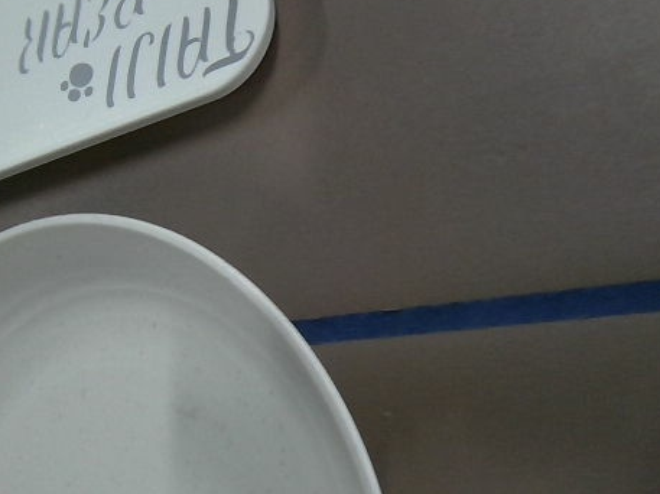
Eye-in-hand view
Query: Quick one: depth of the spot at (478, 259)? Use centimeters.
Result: 23.2
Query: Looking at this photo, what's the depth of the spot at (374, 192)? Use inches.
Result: 9.9
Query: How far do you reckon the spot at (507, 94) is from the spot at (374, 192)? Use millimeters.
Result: 59
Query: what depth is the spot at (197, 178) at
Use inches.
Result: 11.2
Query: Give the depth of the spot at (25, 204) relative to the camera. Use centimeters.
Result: 32.1
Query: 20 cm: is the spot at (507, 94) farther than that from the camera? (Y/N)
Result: Y
